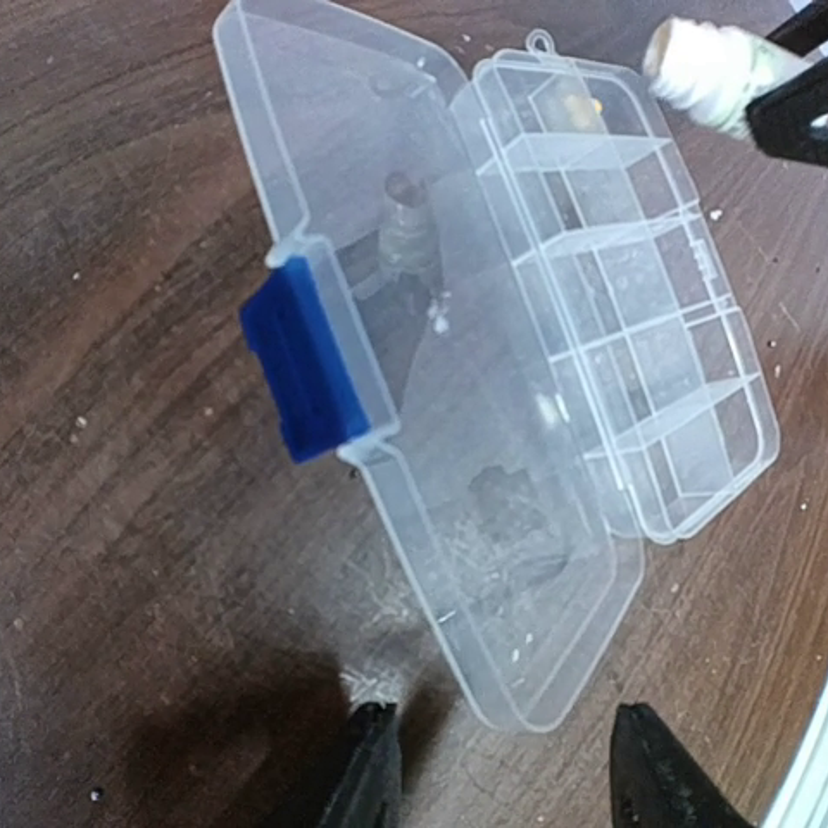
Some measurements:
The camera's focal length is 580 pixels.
An instruction says 'move ___ from the lid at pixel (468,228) to reach the blue latch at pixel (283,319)' in the camera's view. Which word would make it wrong, right or left?
Right
First claim: the blue latch is not nearer the camera than the small white bottle at pixel (704,68). Second claim: the small white bottle at pixel (704,68) is not nearer the camera than the blue latch. Which is accurate, the second claim or the first claim?
The second claim
If the gripper's lateral error is its position minus the small white bottle at pixel (704,68)'s, with rightward positive in the camera view, is that error positive or negative?
Negative
After a left-right flip of the image, is the small white bottle at pixel (704,68) to the right or left of the lid?
Left
A robot must reject the incorrect claim about distance to the camera. Which does it reject: the lid is nearer or the blue latch is nearer?
The lid is nearer
Which side edge of the image is the blue latch not close to, right or left?
Right
